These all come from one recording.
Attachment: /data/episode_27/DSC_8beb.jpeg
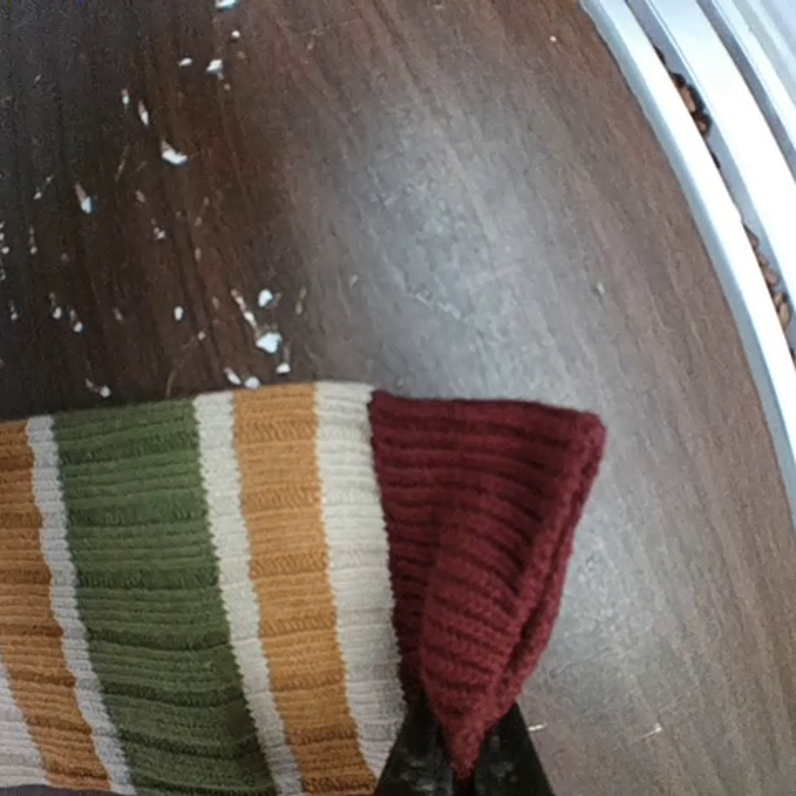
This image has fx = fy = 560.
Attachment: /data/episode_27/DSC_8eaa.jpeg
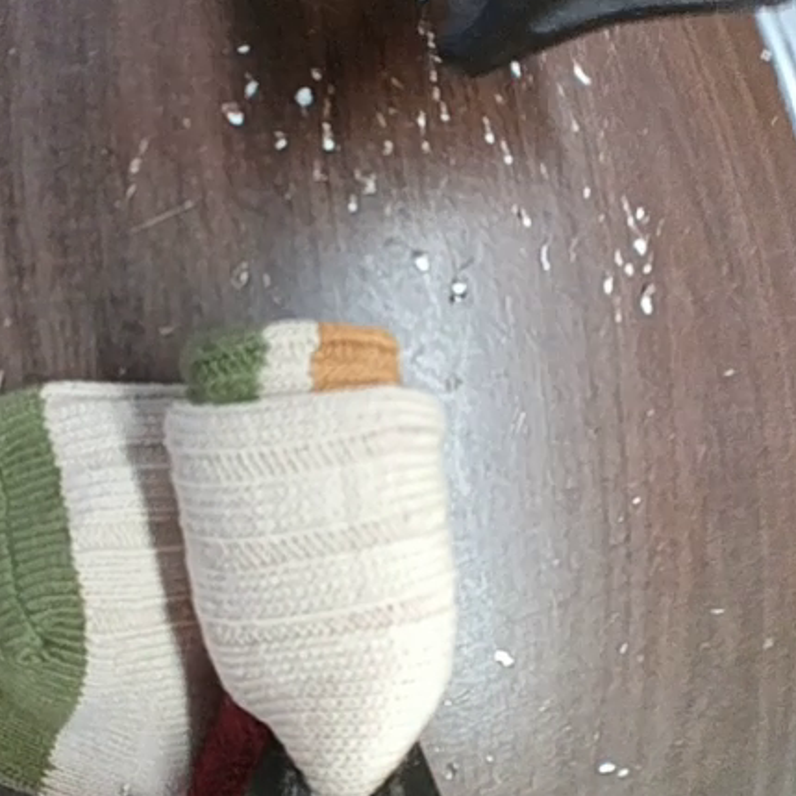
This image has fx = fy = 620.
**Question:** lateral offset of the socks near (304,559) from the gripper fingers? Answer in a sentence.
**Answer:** Measured left/right from the fingertips, the socks near (304,559) sits 0.5 centimetres to the left.

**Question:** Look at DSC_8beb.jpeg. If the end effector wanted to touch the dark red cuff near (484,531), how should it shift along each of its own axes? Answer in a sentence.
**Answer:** The hand-frame displacement from the fingertips to the dark red cuff near (484,531) is 0.3 centimetres to the right, 3.4 centimetres up and 0.9 centimetres forward.

